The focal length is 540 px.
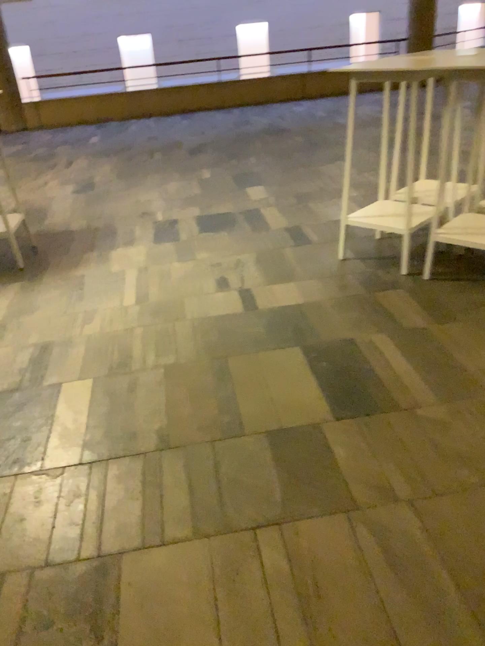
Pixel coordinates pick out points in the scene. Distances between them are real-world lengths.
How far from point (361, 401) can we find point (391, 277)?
127cm

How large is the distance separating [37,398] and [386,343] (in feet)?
5.55

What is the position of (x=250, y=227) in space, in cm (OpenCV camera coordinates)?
(7, -72, 434)

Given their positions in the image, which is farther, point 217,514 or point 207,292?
point 207,292

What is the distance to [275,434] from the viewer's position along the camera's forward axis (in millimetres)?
2150

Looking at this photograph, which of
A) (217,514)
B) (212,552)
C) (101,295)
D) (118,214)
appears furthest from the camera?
(118,214)

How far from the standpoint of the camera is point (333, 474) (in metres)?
1.93

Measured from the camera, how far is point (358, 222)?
3463 millimetres

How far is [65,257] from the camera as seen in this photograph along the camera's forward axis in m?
4.10

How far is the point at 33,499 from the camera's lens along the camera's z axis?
1947 millimetres

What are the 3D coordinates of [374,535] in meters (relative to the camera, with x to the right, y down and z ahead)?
(0.42, 0.69, 1.69)

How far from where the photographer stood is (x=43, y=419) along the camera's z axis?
2.37m

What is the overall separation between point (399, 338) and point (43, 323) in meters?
2.02

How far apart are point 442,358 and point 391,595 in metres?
1.26

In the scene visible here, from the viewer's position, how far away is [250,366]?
2.58 m

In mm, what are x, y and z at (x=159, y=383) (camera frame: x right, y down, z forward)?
(-386, 318, 2527)

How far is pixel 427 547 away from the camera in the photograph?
1635mm

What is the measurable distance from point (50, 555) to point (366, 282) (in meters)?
2.30

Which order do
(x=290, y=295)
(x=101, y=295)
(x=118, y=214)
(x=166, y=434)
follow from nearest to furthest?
(x=166, y=434), (x=290, y=295), (x=101, y=295), (x=118, y=214)

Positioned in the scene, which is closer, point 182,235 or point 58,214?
point 182,235

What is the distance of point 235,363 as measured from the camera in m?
2.62

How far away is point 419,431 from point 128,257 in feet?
8.48

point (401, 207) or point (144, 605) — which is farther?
point (401, 207)
